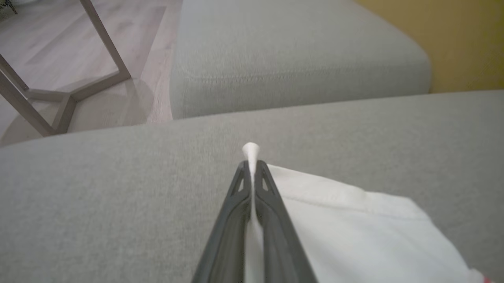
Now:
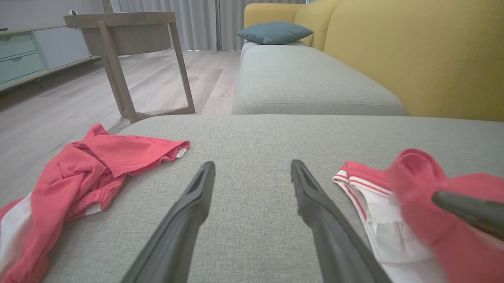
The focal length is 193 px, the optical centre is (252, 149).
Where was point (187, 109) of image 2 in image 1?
[119, 75]
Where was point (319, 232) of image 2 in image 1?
on the gripper
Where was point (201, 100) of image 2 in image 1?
[139, 57]
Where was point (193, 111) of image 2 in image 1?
[129, 77]
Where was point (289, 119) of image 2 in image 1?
[275, 147]
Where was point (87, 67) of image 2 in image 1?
out of view
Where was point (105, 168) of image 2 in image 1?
out of view
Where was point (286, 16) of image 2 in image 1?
out of view
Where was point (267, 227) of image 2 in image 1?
out of view
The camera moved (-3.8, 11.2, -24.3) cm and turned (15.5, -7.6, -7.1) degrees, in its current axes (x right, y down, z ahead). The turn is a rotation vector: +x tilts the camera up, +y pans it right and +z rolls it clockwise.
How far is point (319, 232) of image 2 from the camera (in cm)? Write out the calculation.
Same point in image 1: it moves with the camera, so can't triangulate
Depth ≈ 7.3 cm
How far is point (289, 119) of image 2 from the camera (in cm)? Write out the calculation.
Same point in image 1: (275, 147)
Lens distortion: small
With the camera's turn undone = (275, 147) rotated by (-15.5, 7.6, 7.1) degrees = (300, 206)
Disparity in y = 206 - 119 = 87 px
Pixels from centre = 206 - 149 = 57 px
Depth = (focal length * move down - pixels from centre * move ahead) / disparity = (193 * 11.2 - 57 * (-24.3)) / 87 = (2161.6 - (-1385.1)) / 87 = 3546.7 / 87 = 40.8 cm
